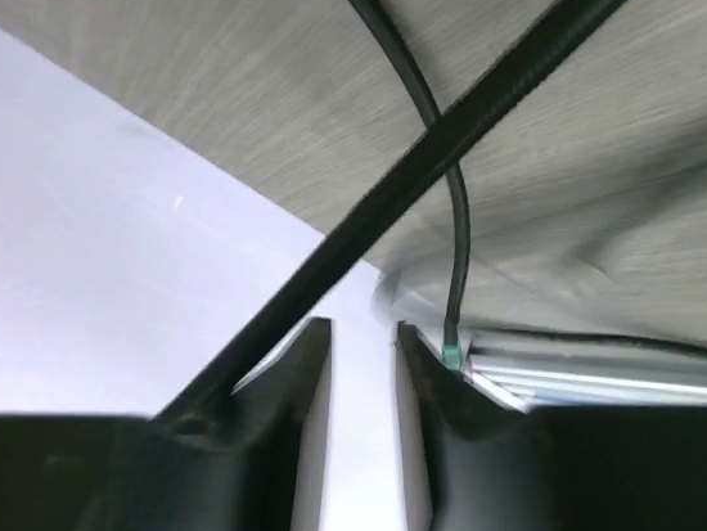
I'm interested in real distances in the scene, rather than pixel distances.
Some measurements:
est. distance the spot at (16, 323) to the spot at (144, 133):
13 centimeters
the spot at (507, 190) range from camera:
18 centimeters
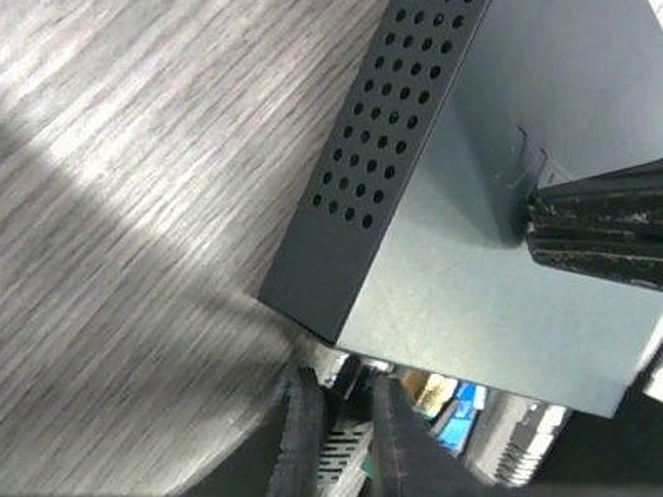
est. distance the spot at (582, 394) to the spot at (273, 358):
11 centimeters
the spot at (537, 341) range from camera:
17 centimeters
